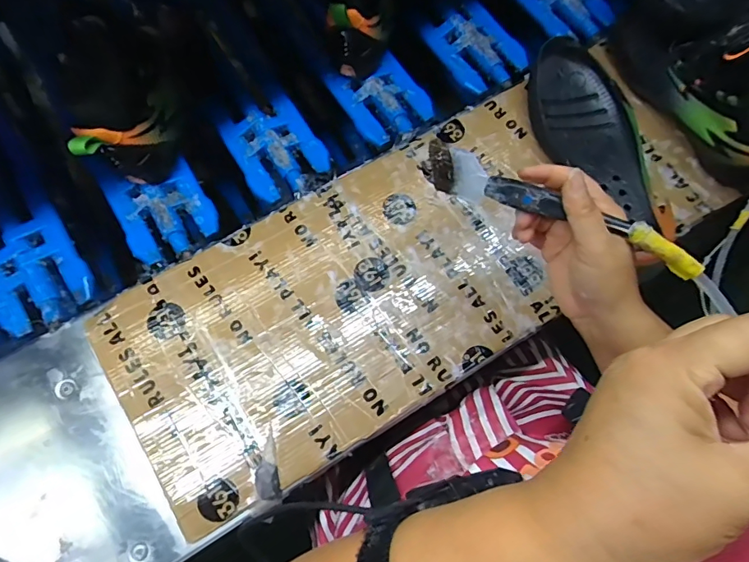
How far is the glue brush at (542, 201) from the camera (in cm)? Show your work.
Opposite edges: (427, 159), (720, 288)
True size across the line of sight ~ 22.9 cm
Apparent size = sqrt((720 - 427)**2 + (288 - 159)**2) = 320 px
Focal length ~ 460 px
Distance = focal length * true size / apparent size = 460 * 22.9 / 320 = 32.9 cm
